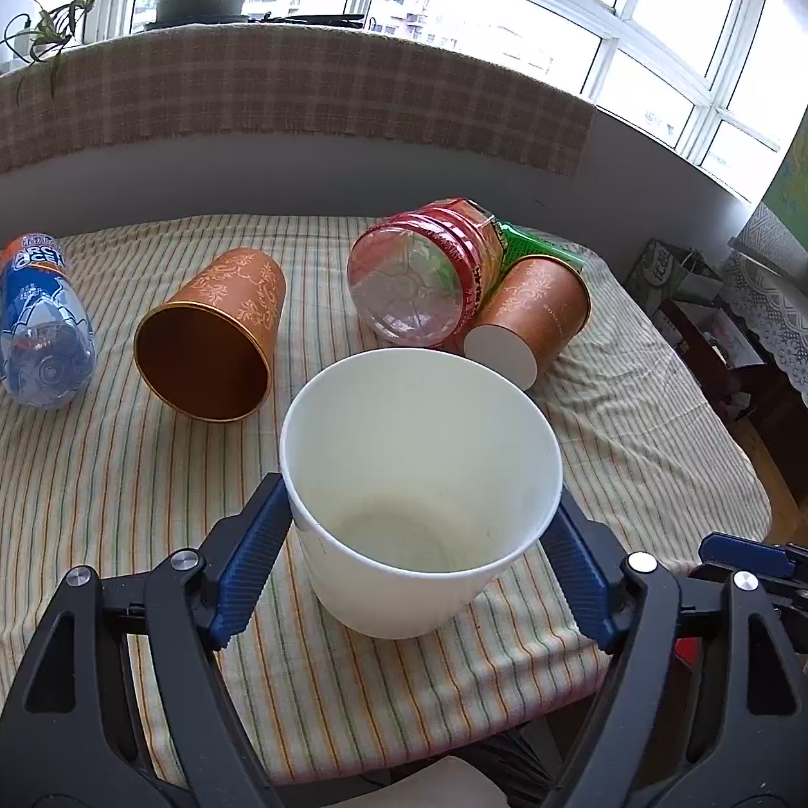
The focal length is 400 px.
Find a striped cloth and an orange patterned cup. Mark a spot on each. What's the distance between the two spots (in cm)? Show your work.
Striped cloth: pixel (670, 458), depth: about 24.3 cm
Orange patterned cup: pixel (537, 307), depth: about 22.5 cm
Difference in the image plane: about 15.4 cm
Depth difference = 24.3 - 22.5 = 1.8 cm
Straight-line distance = sqrt(difference in the image plane^2 + depth difference^2) = sqrt(15.4^2 + 1.8^2) = 15.5 cm
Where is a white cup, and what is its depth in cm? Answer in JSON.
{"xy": [423, 470], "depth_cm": 15.2}
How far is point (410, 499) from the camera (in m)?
0.159
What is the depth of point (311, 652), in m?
0.128
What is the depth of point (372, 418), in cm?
13.6
